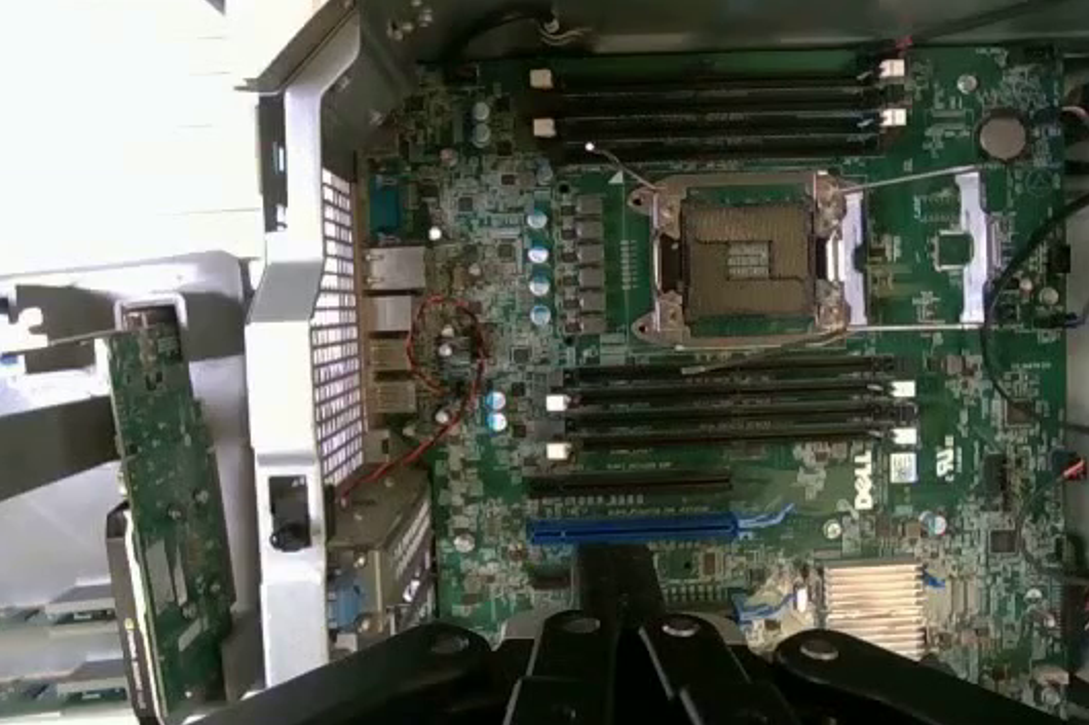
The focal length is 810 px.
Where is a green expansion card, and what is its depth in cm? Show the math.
Pixel: (169, 559)
Opposite edges: (134, 312), (189, 703)
Size in pixels = sqrt((189 - 134)**2 + (703 - 312)**2) = 395 px
Physical size ~ 15.8 cm
Distance from the camera = focal length * physical size / size in pixels = 810 * 15.8 / 395 = 32.4 cm
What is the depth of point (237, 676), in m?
0.352
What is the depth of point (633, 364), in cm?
36.0
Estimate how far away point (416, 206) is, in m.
0.357
